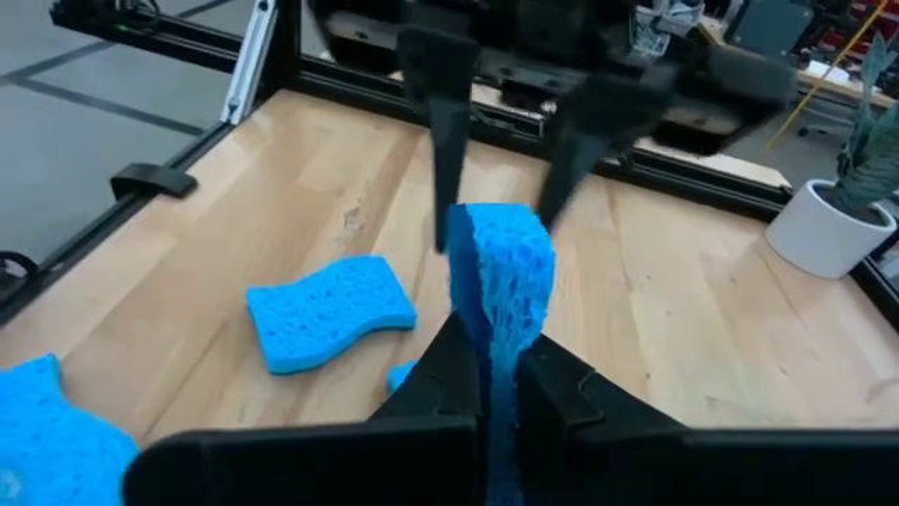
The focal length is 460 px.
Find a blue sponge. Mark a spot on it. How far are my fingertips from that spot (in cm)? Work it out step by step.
Where the fingertips would meet: at (496, 331), depth ≈ 10.9 cm
Blue sponge: at (313, 314), depth ≈ 30.4 cm
Forward = object depth − fingertip depth = 30.4 − 10.9 = 19.5 cm
Right of the fingertips ≈ -10.3 cm
Down from the fingertips ≈ 2.1 cm
Straight-line distance = √(forward² + right² + down²) = √(19.5² + (-10.3)² + 2.1²) = 22.2 cm
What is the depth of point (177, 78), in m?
2.176
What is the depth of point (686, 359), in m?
0.373
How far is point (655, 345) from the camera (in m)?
0.378
